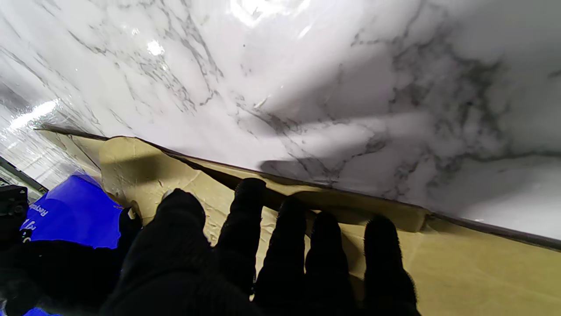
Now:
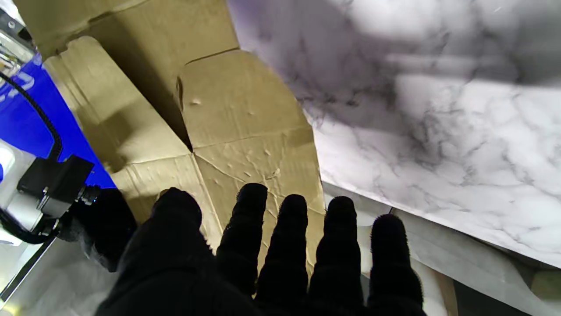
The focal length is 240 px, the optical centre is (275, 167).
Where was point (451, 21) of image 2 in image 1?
hidden
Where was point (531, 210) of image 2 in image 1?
out of view
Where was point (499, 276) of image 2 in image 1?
out of view
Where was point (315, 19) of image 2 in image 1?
hidden
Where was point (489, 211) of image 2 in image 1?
out of view
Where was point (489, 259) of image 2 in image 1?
out of view
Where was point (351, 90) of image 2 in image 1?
hidden
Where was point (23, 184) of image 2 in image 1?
out of view
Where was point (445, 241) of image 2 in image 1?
out of view
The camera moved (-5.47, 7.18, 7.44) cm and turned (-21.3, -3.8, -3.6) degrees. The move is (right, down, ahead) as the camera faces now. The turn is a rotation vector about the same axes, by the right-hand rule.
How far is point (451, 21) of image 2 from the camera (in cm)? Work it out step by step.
Same point in image 1: hidden, so can't triangulate
Depth by eye ≈ 14.2 cm
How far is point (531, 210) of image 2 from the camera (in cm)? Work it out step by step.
Same point in image 1: out of view, so can't triangulate
Depth by eye ≈ 25.8 cm
